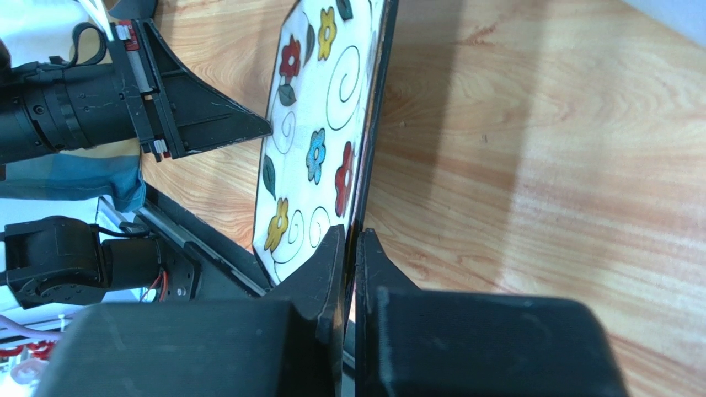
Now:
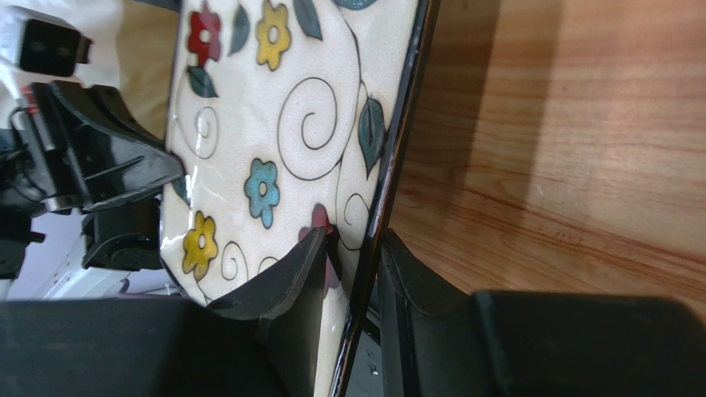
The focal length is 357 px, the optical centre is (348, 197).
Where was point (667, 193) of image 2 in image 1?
[619, 302]
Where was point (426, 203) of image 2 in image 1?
[433, 278]
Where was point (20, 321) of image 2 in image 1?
on the gripper
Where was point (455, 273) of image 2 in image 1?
hidden
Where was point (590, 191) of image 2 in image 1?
[570, 292]
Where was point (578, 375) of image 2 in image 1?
on the gripper
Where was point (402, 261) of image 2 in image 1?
on the gripper
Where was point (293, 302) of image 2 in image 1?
on the gripper
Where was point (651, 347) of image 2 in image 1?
on the gripper
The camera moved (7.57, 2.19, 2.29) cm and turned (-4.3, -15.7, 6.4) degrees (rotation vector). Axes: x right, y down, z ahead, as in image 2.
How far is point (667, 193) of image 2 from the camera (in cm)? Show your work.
Match in image 1: (619, 302)
Lens distortion: small
Corrected for the turn = (619, 302) rotated by (4.3, 15.7, -6.4) degrees = (825, 256)
Disparity in x = 825 − 667 = 158 px
Pixels from centre = 825 − 348 = 477 px
Depth = (focal length × move right − pixels from centre × move ahead) / disparity = (357 × 7.57 − 477 × 2.29) / 158 = (2702.49 − 1092.33) / 158 = 1610.16 / 158 = 10.2 cm
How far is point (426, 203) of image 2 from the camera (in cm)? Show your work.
Match in image 1: (433, 278)
Lens distortion: small
Corrected for the turn = (433, 278) rotated by (4.3, 15.7, -6.4) degrees = (553, 241)
Disparity in x = 553 − 426 = 127 px
Pixels from centre = 553 − 348 = 205 px
Depth = (focal length × move right − pixels from centre × move ahead) / disparity = (357 × 7.57 − 205 × 2.29) / 127 = (2702.49 − 469.45) / 127 = 2233.04 / 127 = 17.6 cm
